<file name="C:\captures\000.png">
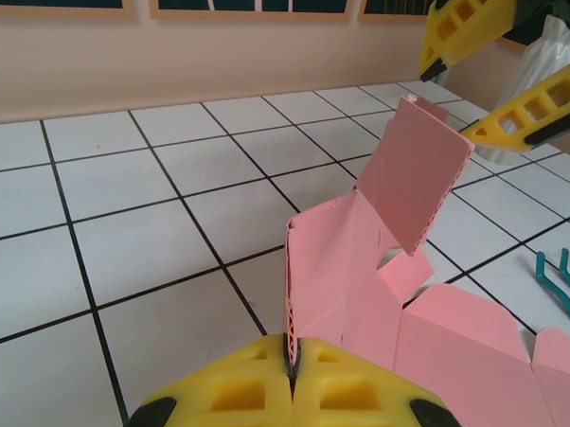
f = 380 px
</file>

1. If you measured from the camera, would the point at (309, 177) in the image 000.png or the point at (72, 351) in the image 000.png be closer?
Going with the point at (72, 351) in the image 000.png.
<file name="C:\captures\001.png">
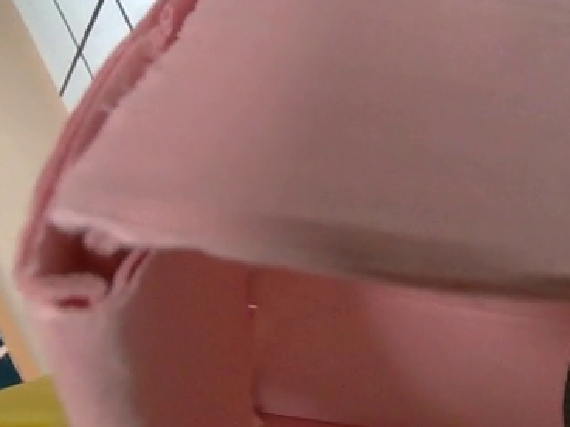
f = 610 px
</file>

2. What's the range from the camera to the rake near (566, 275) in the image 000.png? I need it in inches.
About 14 inches.
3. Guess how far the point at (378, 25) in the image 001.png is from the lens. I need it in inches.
Its depth is about 3 inches.
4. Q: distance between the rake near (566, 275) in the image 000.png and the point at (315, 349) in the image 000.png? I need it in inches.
Roughly 15 inches.
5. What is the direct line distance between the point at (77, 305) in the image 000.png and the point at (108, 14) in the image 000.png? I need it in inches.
Looks like 14 inches.
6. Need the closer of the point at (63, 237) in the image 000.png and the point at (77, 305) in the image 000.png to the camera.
Should be the point at (77, 305) in the image 000.png.
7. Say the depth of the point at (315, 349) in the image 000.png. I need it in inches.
3 inches or so.
